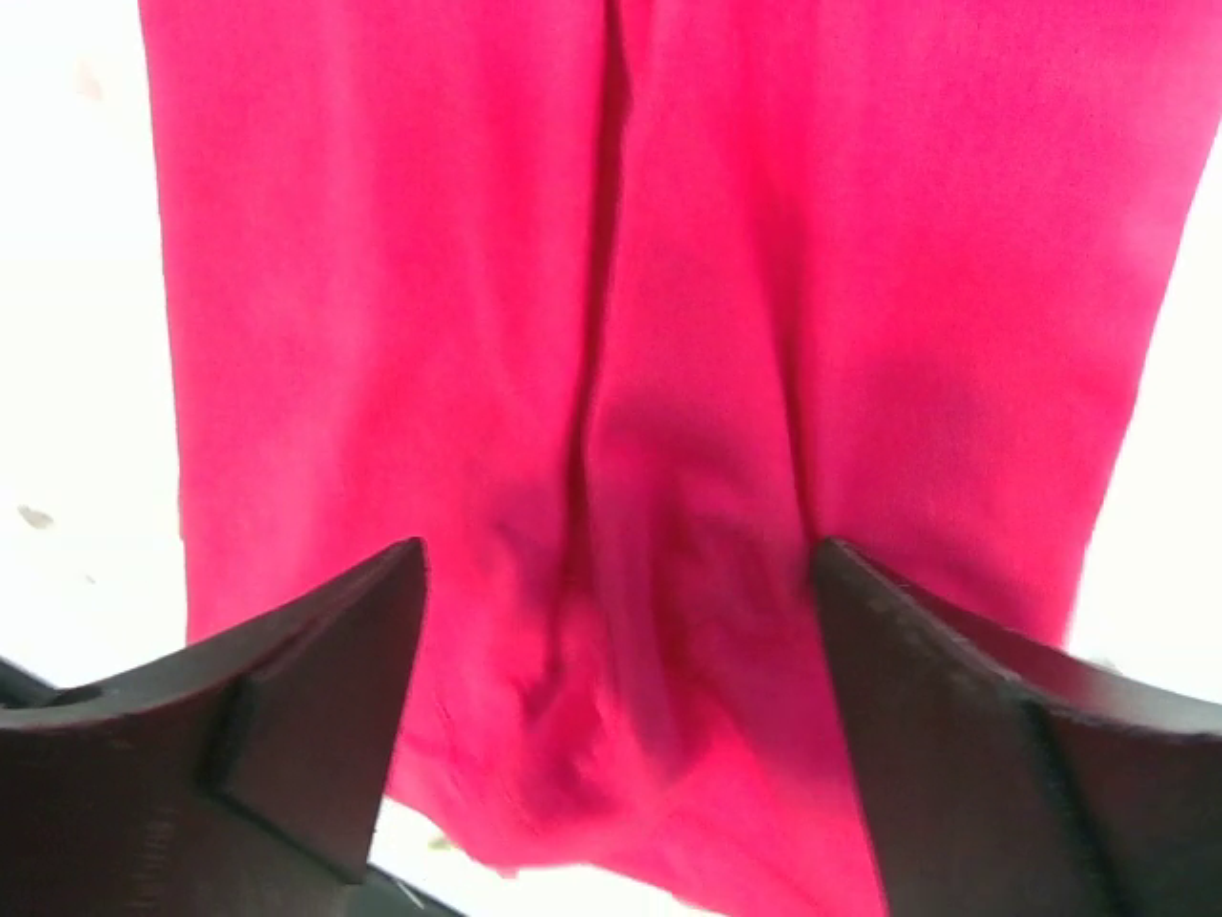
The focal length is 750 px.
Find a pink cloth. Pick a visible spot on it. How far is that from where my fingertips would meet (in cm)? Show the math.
Where the fingertips would meet: pixel (619, 561), depth ≈ 14.9 cm
Pink cloth: pixel (638, 297), depth ≈ 13.7 cm
Forward = object depth - fingertip depth = 13.7 - 14.9 = -1.2 cm
Right of the fingertips ≈ 0.4 cm
Down from the fingertips ≈ -4.9 cm
Total distance = √(forward² + right² + down²) = √((-1.2)² + 0.4² + (-4.9)²) = 5.1 cm
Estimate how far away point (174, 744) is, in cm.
6.7
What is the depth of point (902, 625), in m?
0.10
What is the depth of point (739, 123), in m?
0.13
